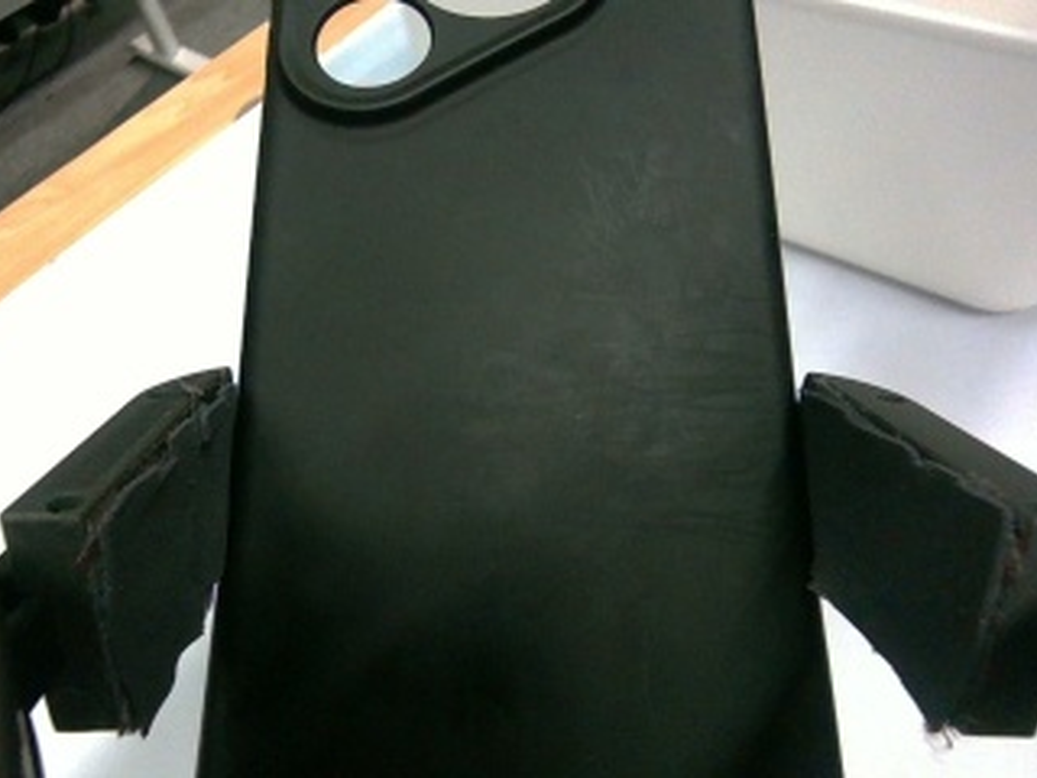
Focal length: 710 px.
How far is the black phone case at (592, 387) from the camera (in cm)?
8.9
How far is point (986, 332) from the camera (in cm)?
23.5
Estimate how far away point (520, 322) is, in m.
0.091
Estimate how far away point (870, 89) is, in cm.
20.2
